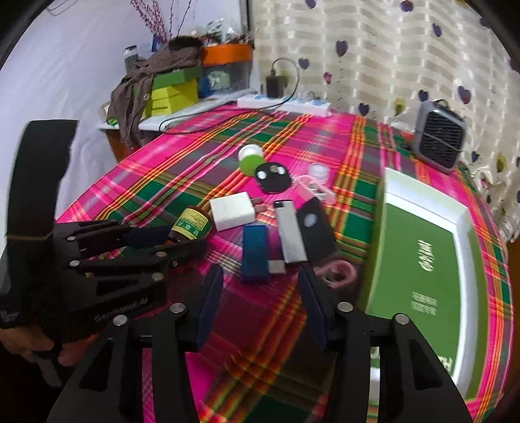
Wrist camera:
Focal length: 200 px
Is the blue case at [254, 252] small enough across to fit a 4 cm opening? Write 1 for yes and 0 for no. 1
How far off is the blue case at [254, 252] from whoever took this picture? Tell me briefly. The blue case at [254, 252] is at a depth of 0.162 m.
